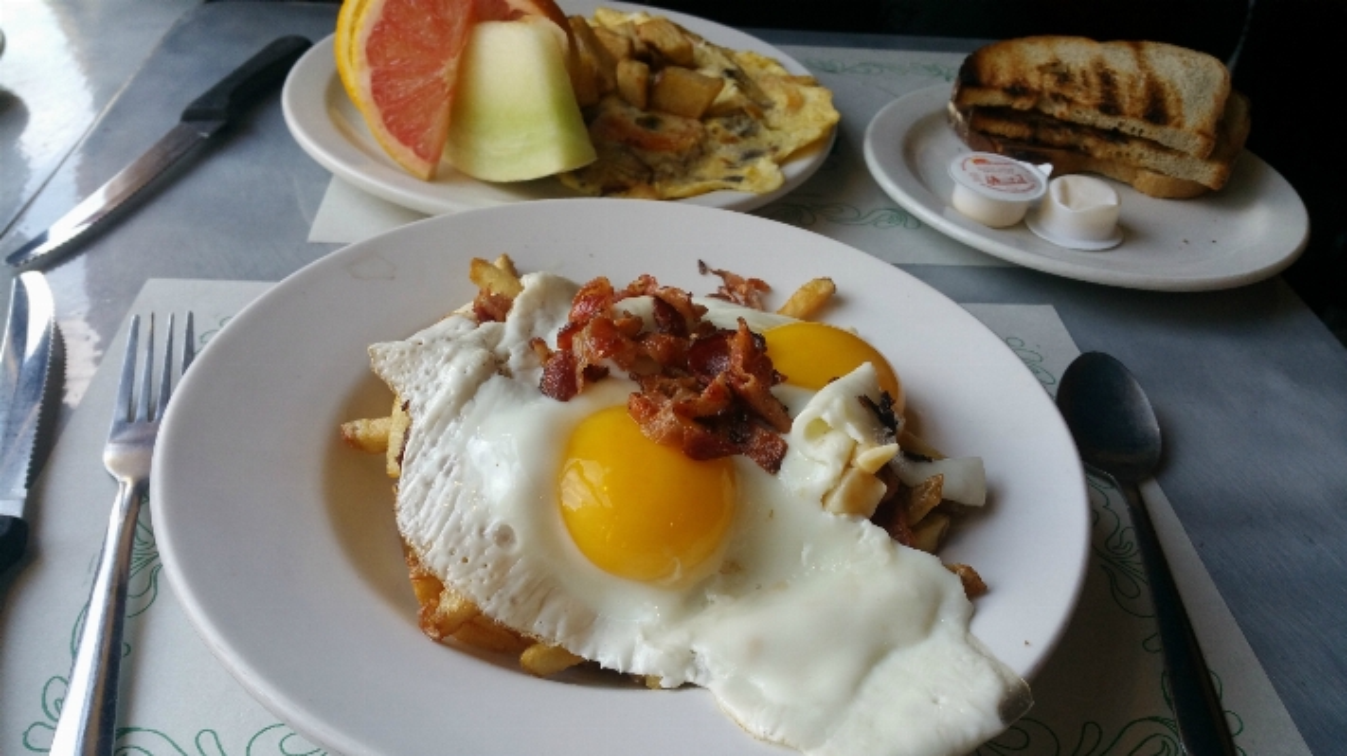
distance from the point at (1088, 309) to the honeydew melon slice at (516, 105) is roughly 233 mm
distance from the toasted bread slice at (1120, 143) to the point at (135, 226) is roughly 413 mm
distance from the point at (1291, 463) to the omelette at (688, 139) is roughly 250 mm
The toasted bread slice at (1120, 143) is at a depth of 486 mm.
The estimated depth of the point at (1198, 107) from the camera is 481 mm.
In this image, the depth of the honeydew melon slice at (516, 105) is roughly 420 mm.
